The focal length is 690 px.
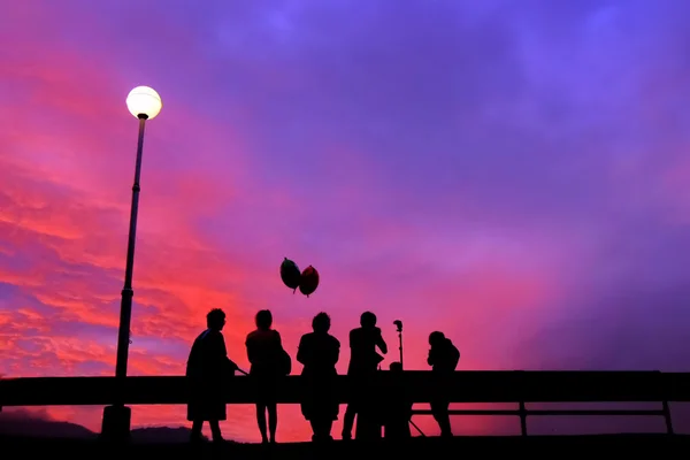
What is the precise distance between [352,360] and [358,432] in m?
1.15

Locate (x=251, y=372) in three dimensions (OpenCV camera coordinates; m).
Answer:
(-1.36, 2.06, 10.04)

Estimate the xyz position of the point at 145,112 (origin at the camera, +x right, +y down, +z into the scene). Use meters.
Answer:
(-3.45, -2.04, 11.95)

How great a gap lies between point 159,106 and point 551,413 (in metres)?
8.58

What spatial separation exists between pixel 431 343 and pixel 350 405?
1900mm

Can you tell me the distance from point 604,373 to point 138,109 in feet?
29.8

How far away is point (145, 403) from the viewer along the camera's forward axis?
35.7 ft

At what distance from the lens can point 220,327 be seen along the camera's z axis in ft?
31.8

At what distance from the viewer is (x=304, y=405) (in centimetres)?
1024

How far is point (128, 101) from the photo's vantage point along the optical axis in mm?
11914

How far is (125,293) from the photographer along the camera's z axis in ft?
36.1

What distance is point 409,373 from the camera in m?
11.2

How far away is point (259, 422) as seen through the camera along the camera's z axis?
10.1 meters

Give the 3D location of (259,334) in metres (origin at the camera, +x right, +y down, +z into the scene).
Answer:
(-1.24, 1.51, 10.01)

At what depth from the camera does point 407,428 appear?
10.9 metres

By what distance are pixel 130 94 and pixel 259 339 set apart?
501 centimetres

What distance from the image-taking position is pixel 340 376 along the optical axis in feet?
36.7
